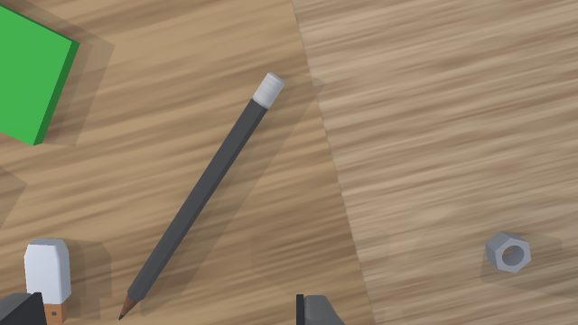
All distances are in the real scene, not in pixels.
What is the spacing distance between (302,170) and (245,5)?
7.4cm

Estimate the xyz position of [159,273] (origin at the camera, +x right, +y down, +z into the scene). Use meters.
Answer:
(-0.060, 0.052, 0.171)

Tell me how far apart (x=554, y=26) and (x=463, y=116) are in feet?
0.171

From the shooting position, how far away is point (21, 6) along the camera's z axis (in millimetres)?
149

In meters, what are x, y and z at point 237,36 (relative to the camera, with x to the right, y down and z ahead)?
(-0.022, -0.053, 0.154)

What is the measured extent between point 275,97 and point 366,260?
0.089 metres

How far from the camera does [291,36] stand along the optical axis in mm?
155

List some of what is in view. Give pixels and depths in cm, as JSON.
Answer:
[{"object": "nut", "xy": [515, 255], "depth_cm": 17.7}, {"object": "pencil", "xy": [203, 190], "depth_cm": 16.0}, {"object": "plug", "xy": [49, 276], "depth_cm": 16.5}]

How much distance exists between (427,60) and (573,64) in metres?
0.065

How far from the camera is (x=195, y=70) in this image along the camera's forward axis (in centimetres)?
15.6

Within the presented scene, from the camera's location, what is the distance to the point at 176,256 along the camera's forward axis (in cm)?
17.4

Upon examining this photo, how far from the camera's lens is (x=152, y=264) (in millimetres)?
166

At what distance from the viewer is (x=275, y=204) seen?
0.171 meters

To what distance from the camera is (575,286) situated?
0.186m

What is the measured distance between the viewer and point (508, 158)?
0.557 feet

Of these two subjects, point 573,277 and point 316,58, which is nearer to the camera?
point 316,58

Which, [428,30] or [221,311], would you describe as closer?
[428,30]
